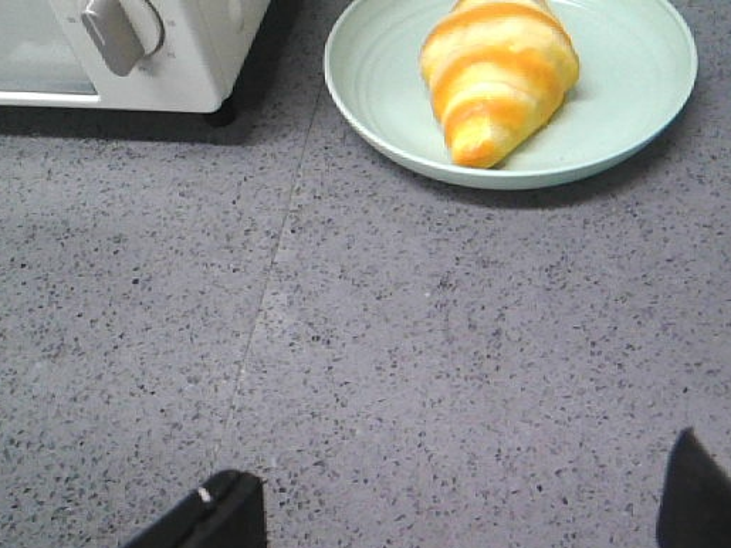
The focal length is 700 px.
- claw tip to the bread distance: 27.3 centimeters
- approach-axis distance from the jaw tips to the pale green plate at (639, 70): 31.8 centimeters
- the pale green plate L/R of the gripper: right
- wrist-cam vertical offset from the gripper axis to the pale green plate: up by 6.6 centimeters
